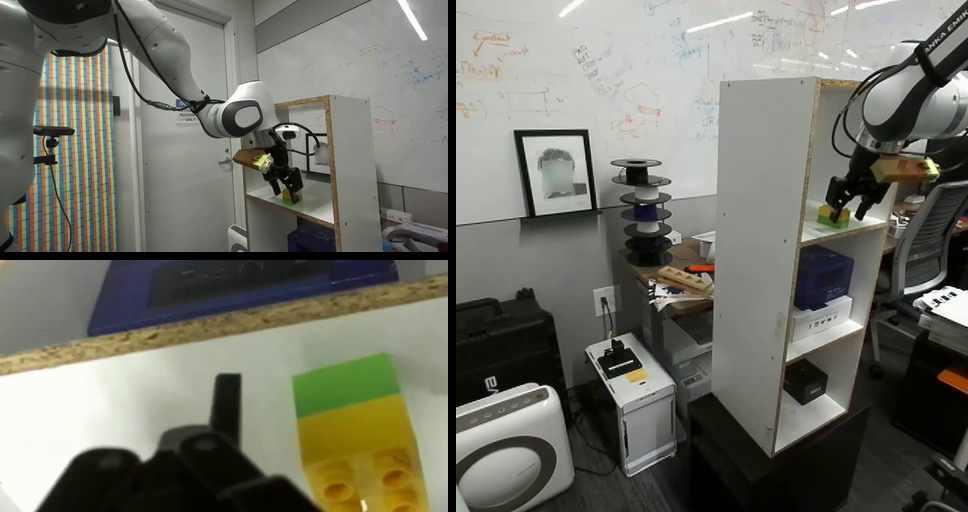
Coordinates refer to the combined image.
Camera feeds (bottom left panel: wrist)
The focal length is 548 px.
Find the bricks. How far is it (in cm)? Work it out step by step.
Location: (353, 432)
Edges: (301, 461), (416, 438)
Size in the image = √((416 - 301)² + (461 - 438)²) = 117 px
Real size ≈ 3.1 cm
Distance from the camera = focal length · real size / size in the image = 548 · 3.1 / 117 = 14.5 cm
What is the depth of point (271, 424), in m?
0.18
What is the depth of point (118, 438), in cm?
18.3
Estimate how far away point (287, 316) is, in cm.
16.2
